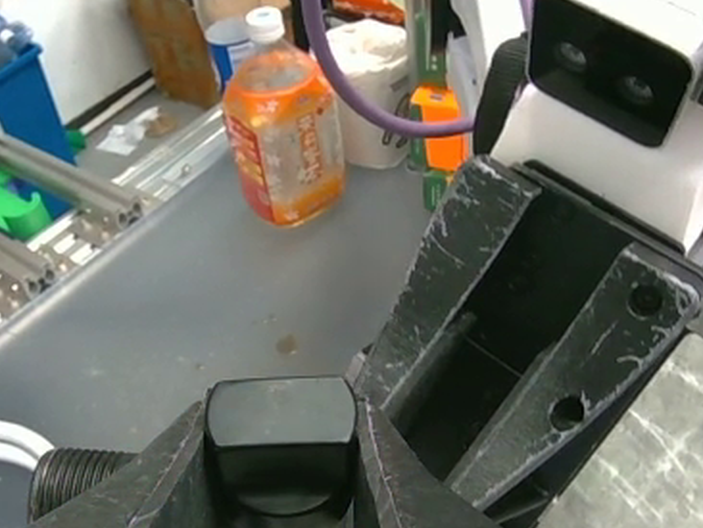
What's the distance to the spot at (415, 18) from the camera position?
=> Measured from the camera, the spot at (415, 18) is 27.8 inches away.
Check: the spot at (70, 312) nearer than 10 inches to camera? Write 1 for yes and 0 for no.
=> 0
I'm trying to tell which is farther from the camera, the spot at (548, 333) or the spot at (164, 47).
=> Checking the spot at (548, 333) against the spot at (164, 47), the farther from the camera turns out to be the spot at (164, 47).
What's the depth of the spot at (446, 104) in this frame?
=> The camera sees the spot at (446, 104) at a depth of 26.3 inches.
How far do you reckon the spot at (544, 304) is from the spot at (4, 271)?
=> The estimated distance from the spot at (4, 271) to the spot at (544, 304) is 26.0 inches.
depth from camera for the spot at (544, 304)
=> Measured from the camera, the spot at (544, 304) is 8.3 inches away.
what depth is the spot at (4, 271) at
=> The z-distance from the camera to the spot at (4, 271) is 29.0 inches.
